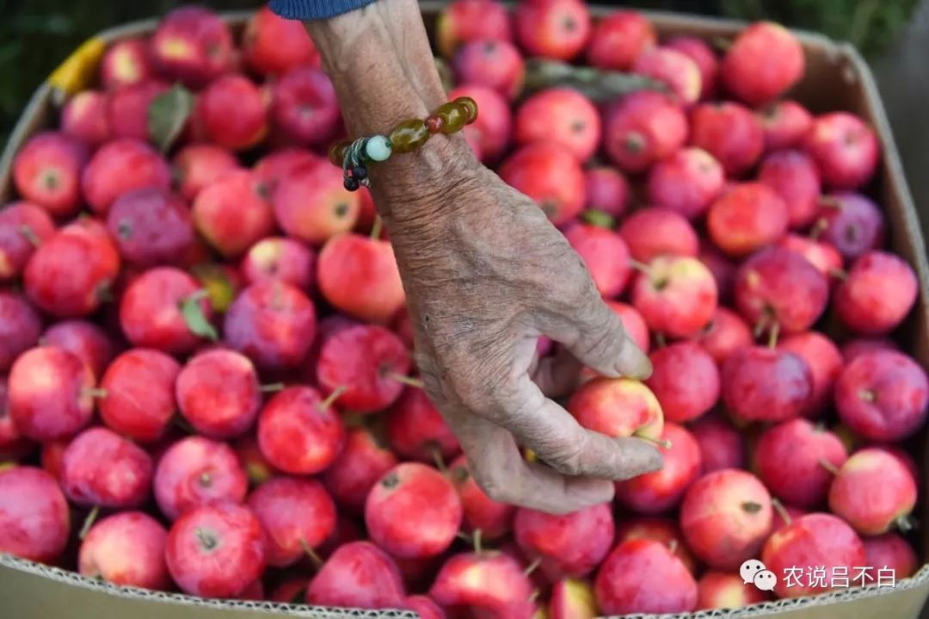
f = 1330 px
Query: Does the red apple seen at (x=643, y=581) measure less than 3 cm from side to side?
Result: No
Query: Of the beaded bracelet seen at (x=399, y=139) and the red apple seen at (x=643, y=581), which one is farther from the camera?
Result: The red apple is deeper.
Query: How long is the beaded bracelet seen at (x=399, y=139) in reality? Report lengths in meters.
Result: Looks like 0.063 m.
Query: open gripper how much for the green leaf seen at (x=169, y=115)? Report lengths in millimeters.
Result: 24 mm wide.
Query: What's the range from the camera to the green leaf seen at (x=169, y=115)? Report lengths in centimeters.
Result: About 82.3 cm.
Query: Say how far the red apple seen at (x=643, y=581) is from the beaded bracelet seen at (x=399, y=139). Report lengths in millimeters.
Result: It's about 246 mm.
